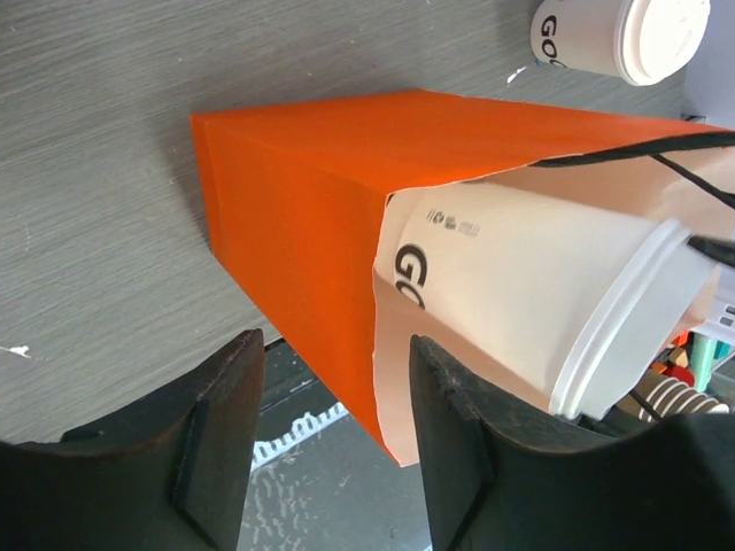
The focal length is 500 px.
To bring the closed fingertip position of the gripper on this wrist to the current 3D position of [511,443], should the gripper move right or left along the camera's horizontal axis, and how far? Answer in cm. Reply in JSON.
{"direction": "right", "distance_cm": 2.7}

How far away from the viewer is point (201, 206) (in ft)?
1.259

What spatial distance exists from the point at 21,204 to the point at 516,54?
446mm

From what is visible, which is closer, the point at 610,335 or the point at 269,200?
the point at 610,335

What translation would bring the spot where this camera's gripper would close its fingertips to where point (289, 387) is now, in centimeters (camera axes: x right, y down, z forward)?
(-6.9, 9.4, 34.8)

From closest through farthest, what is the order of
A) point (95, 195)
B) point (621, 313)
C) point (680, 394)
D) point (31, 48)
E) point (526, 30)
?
point (621, 313)
point (31, 48)
point (95, 195)
point (526, 30)
point (680, 394)

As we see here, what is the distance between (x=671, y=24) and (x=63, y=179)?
475 mm

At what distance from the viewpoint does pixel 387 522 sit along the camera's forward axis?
2.191 ft

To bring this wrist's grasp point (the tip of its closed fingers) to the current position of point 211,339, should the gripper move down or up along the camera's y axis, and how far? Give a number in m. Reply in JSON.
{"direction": "down", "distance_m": 0.038}

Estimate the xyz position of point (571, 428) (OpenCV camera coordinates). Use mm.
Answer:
(32, 24, 79)

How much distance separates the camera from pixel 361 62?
0.409 meters

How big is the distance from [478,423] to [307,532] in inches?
23.36

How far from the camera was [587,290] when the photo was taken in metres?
0.181

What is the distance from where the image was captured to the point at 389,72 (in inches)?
16.76

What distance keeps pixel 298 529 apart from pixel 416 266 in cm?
47.4

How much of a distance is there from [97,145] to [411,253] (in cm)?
24.1

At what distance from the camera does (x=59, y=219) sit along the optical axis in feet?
1.100

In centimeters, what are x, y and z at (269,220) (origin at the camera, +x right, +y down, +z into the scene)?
(-4.8, -2.6, 23.8)

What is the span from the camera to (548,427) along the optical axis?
76 millimetres

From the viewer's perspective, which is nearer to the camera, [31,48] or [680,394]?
[31,48]

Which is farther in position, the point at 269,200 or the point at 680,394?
the point at 680,394

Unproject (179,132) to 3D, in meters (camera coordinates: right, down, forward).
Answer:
(-0.137, -0.104, 0.355)

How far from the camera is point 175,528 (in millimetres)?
67

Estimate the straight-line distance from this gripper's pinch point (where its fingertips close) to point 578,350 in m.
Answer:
0.089

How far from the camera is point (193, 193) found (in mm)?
377

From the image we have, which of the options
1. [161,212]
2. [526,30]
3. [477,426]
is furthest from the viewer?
[526,30]

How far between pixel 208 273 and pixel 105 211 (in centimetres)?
9.4
